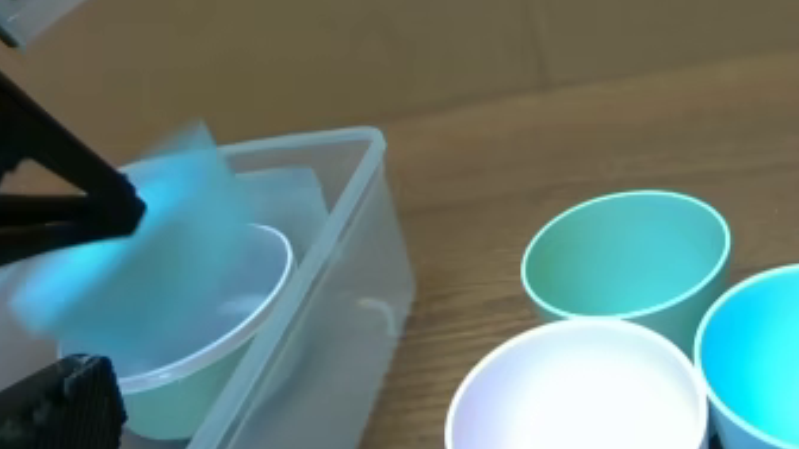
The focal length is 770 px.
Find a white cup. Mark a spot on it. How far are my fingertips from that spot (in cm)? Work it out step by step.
Where the fingertips would meet: at (474, 400), depth: about 9.5 cm
White cup: at (581, 409), depth: about 23.6 cm
Forward = object depth - fingertip depth = 23.6 - 9.5 = 14.1 cm
Right of the fingertips: about 3.3 cm
Down from the fingertips: about 5.5 cm
Total distance = sqrt(forward^2 + right^2 + down^2) = sqrt(14.1^2 + 3.3^2 + 5.5^2) = 15.5 cm
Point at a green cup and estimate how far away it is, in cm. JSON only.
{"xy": [628, 260], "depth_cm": 32.7}
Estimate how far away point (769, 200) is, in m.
0.43
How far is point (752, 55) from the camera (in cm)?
59.9
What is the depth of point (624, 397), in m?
0.23
